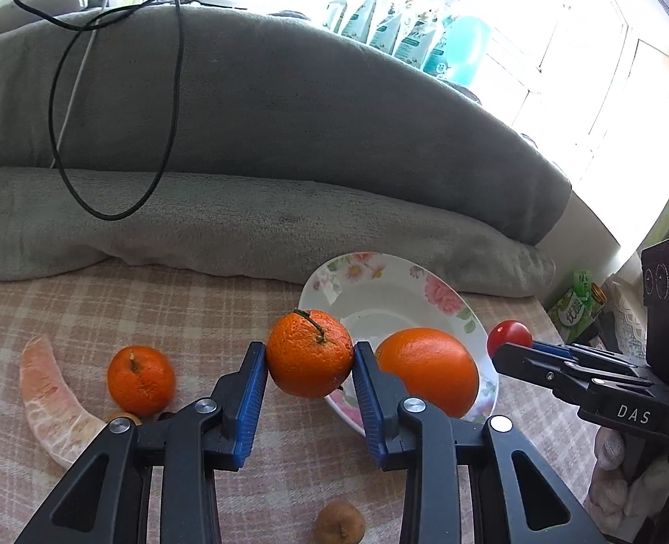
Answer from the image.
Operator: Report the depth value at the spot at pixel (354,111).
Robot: The camera is 8.2 inches from the spot at pixel (354,111).
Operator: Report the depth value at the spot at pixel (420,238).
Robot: The camera is 11.0 inches from the spot at pixel (420,238).
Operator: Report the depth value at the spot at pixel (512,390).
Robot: The camera is 10.1 inches from the spot at pixel (512,390).
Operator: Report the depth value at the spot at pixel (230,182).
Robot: The camera is 7.9 inches from the spot at pixel (230,182).
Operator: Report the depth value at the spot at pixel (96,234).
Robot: The camera is 6.1 inches from the spot at pixel (96,234).
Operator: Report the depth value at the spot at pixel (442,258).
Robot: The camera is 11.7 inches from the spot at pixel (442,258).
